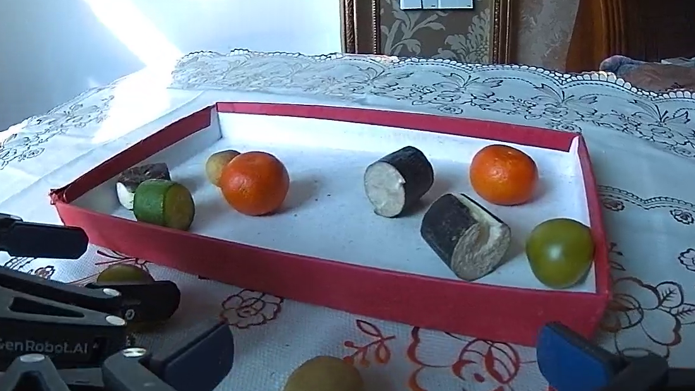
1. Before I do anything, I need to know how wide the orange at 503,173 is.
A gripper closing on the orange at 503,173 needs an opening of about 0.043 meters.
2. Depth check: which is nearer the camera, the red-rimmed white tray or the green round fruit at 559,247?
Of the two, the red-rimmed white tray and the green round fruit at 559,247, the one nearest the camera is the green round fruit.
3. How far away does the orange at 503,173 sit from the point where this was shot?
The orange at 503,173 has a depth from the camera of 0.282 meters.
